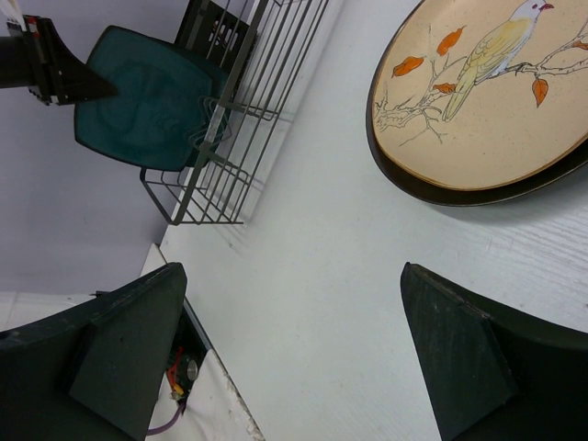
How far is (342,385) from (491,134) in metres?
0.251

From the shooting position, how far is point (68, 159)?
0.693m

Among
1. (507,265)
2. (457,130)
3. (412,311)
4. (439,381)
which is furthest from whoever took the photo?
(457,130)

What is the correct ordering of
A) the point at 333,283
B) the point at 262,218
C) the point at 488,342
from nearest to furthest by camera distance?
the point at 488,342
the point at 333,283
the point at 262,218

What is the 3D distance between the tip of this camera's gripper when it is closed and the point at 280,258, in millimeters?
312

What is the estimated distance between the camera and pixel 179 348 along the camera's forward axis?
58.8 centimetres

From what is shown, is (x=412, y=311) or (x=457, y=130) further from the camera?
(x=457, y=130)

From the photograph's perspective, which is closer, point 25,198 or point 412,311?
point 412,311

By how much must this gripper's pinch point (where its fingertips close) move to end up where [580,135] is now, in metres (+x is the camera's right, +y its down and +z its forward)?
(0.170, -0.070, 0.061)

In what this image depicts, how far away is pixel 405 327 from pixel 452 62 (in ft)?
0.753

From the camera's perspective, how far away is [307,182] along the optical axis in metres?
0.454

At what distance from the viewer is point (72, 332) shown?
0.077 meters

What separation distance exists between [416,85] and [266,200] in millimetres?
258

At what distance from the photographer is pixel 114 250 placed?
804 mm

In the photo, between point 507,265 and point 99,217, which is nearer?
point 507,265

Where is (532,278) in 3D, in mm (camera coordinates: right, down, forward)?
(162, 40, 241)

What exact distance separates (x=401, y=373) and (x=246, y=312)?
0.803ft

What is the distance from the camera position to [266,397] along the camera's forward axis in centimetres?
41.6

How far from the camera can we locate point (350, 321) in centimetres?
35.0

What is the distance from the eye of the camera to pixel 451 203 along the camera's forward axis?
0.264 metres

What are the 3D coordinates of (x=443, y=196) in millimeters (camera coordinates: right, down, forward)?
(114, -17, 271)

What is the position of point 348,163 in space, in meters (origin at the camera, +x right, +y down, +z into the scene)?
(0.065, -0.063, 0.406)

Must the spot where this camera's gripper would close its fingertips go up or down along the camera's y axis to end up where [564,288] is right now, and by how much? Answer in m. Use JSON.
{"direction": "down", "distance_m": 0.023}

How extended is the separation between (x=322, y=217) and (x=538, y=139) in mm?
227

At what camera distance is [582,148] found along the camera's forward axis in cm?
20.9

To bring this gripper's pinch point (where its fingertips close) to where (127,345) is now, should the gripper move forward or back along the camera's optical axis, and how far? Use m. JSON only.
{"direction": "back", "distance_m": 0.051}

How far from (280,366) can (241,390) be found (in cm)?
8.4
